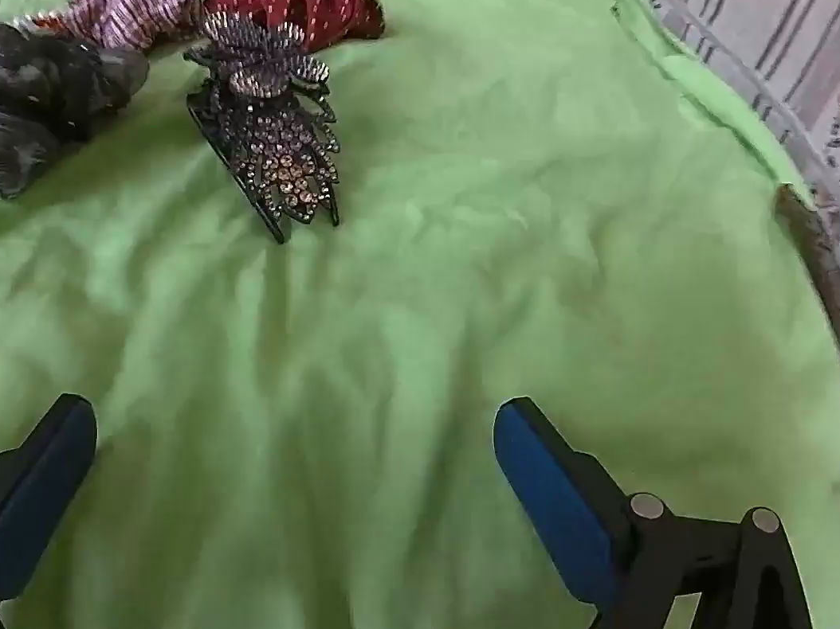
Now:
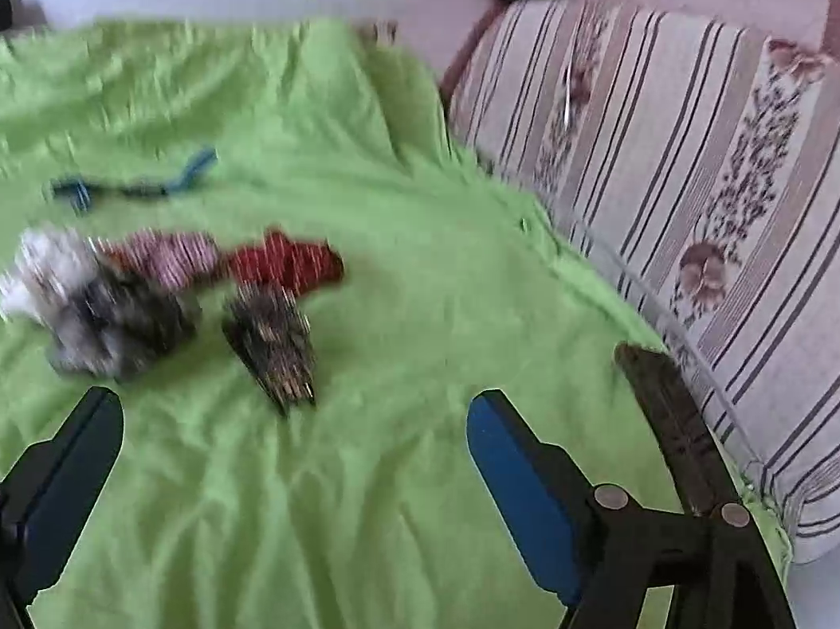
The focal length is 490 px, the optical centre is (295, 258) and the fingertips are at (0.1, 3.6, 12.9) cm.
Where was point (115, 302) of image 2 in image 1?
out of view
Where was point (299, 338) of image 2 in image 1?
[310, 102]
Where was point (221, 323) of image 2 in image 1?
[183, 87]
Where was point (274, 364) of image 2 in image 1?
[266, 146]
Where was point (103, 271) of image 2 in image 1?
out of view
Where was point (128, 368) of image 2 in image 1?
[6, 165]
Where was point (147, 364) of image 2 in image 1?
[38, 157]
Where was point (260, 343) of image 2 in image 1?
[240, 109]
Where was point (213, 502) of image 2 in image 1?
[130, 421]
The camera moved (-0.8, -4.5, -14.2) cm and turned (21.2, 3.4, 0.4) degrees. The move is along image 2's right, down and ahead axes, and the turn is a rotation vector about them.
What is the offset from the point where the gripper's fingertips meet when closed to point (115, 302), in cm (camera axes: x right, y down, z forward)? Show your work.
Match in image 1: out of view, so can't triangulate
Depth ≈ 30.4 cm
Right of the camera ≈ -11.8 cm
Down from the camera ≈ 2.9 cm
From the fingertips = (right, down, depth) - fingertips = (-11.8, 2.9, 30.4) - (0.1, 3.6, 12.9) = (-11.9, -0.7, 17.5) cm
Is that point where the fingertips would close? no
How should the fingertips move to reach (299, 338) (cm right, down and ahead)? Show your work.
Match in image 1: (310, 102)
Lens distortion: too large to triangulate
Depth ≈ 32.0 cm
Right of the camera = (x - centre x) · depth / focal length = (299 - 295) · 32.0 / 490 = 0.3 cm
Down from the camera = (y - centre y) · depth / focal length = (338 - 258) · 32.0 / 490 = 5.2 cm
From the fingertips = (right, down, depth) - fingertips = (0.3, 5.2, 32.0) - (0.1, 3.6, 12.9) = (0.2, 1.6, 19.1) cm
Is that point where the fingertips would close? no
